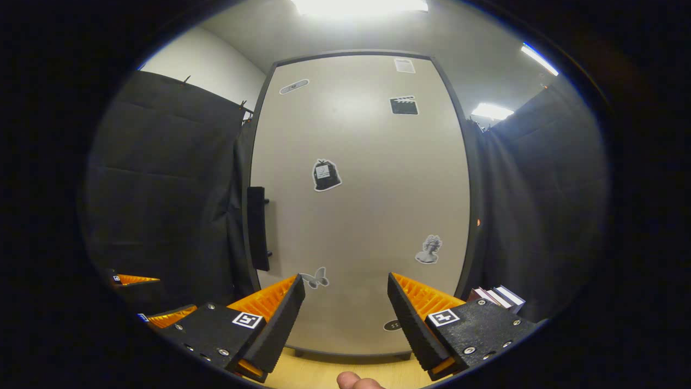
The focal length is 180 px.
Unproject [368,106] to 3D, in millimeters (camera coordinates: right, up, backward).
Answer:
(38, 168, -259)

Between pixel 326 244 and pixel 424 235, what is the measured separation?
150mm

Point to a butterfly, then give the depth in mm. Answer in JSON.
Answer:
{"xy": [314, 278], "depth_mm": 259}

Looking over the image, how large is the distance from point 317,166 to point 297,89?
0.198 m

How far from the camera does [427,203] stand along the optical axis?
23.8 centimetres

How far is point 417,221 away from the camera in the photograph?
24.0cm

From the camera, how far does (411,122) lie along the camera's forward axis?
0.246 meters

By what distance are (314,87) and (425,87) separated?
21.1cm

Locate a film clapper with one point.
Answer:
[404, 105]

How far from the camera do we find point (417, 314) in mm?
74

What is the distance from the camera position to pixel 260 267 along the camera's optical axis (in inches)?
9.16

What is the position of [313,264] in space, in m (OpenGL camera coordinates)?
(-0.052, -0.128, -0.260)

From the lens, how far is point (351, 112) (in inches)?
10.33

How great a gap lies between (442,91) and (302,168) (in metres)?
0.307

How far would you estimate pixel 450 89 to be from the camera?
9.16 inches

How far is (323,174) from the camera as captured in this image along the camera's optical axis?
0.263 m
